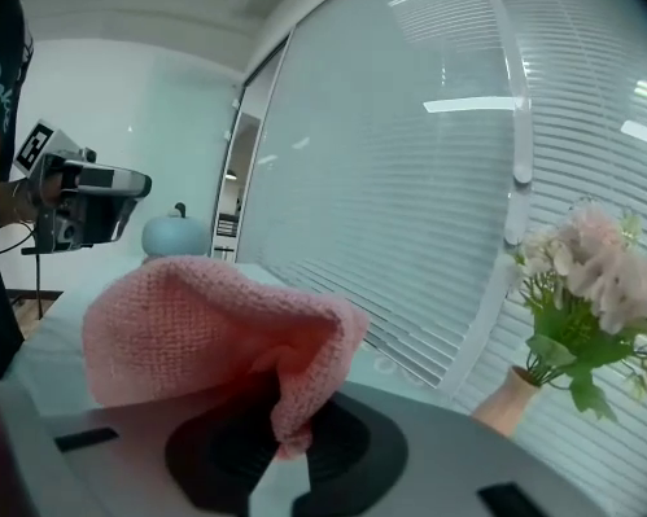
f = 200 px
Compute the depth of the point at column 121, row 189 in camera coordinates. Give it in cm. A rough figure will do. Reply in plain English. The image puts the point at column 121, row 189 at a depth of 13 centimeters.
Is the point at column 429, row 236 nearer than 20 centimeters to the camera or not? no
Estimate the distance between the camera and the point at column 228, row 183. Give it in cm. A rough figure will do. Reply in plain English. The estimated depth of the point at column 228, row 183 from the camera is 188 centimeters.
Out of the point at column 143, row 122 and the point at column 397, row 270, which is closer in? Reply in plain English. Of the point at column 143, row 122 and the point at column 397, row 270, the one in front from the camera's view is the point at column 397, row 270.
